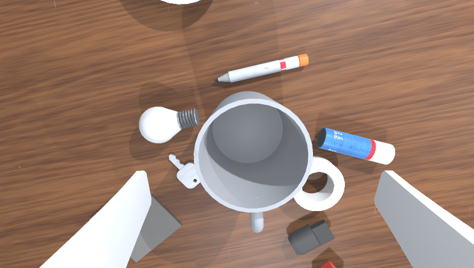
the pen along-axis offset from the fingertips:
147mm.
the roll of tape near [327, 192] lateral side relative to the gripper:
Right.
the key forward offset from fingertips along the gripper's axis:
130mm.
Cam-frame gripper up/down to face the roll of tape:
Down.
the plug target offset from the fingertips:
Right 65mm, down 145mm and forward 103mm.
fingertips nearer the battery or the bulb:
The bulb.
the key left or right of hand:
Left.
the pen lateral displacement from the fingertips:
Right 14mm.
